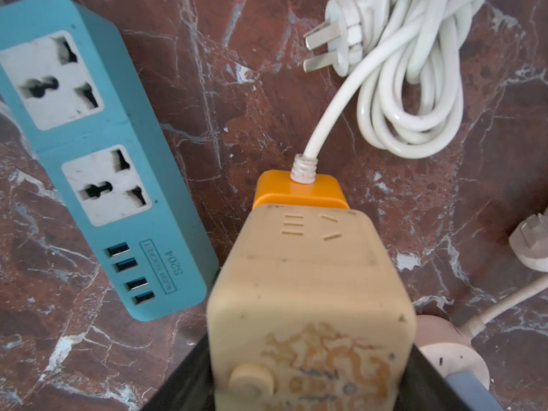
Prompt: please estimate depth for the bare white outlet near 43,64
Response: 112 mm or so.

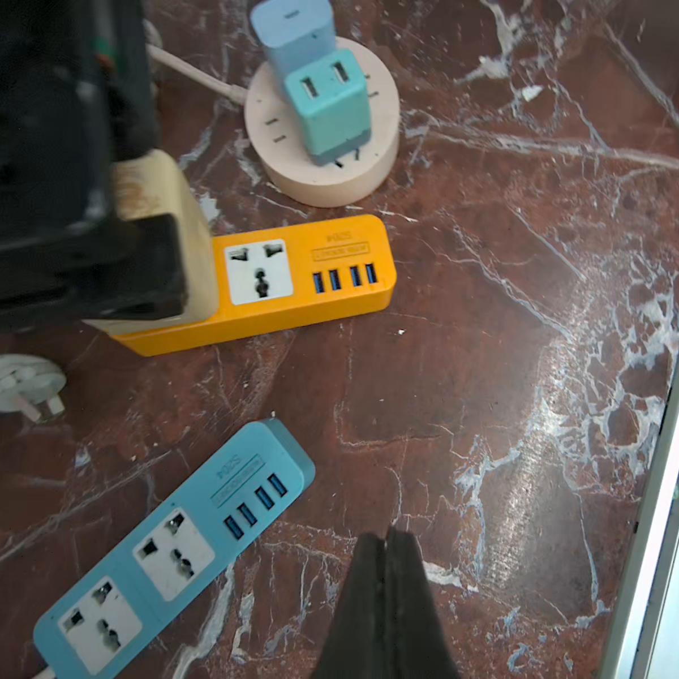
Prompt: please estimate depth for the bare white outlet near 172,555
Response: 210 mm or so.

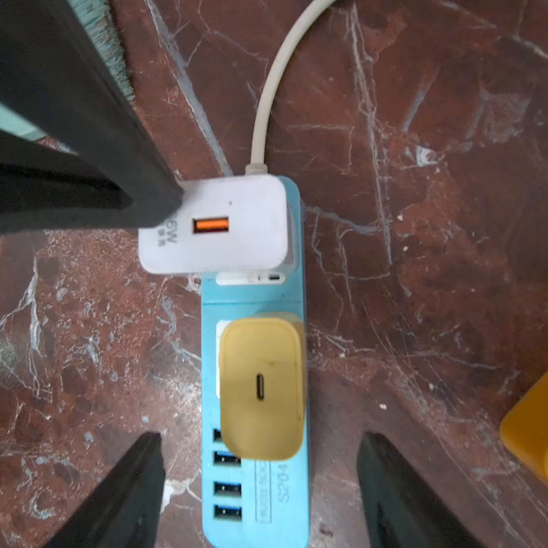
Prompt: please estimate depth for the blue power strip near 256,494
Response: 145 mm or so.

